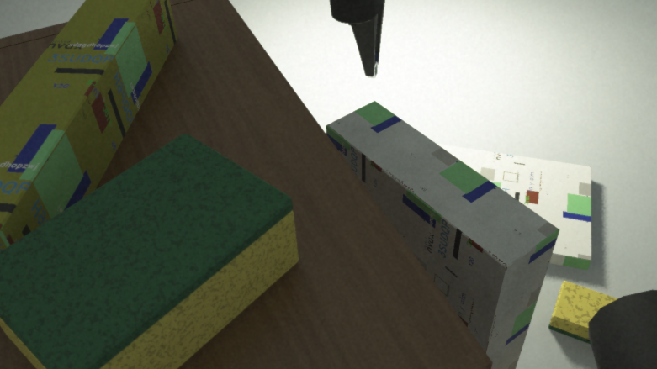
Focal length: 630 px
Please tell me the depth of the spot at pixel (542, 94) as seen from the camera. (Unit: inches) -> 40.3
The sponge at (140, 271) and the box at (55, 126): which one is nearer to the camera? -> sponge
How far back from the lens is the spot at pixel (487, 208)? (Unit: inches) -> 18.0
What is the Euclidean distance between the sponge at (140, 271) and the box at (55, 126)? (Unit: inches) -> 3.7
